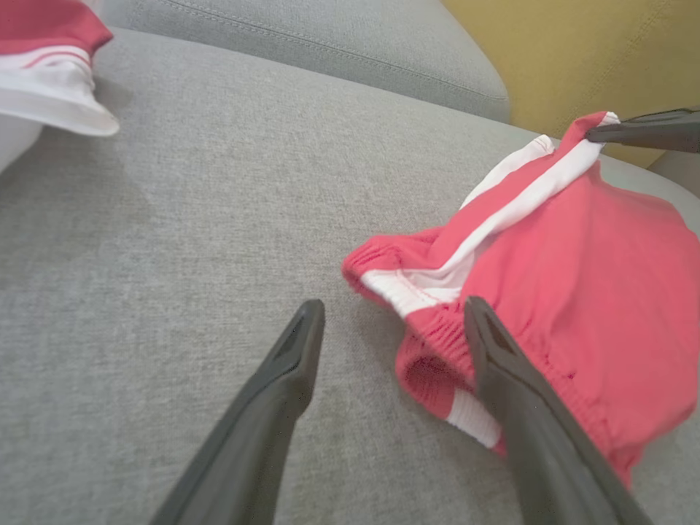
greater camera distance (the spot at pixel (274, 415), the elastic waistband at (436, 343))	The elastic waistband at (436, 343)
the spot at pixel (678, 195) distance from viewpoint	0.456 meters
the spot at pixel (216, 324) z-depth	0.123 meters
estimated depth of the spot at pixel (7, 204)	0.129 meters
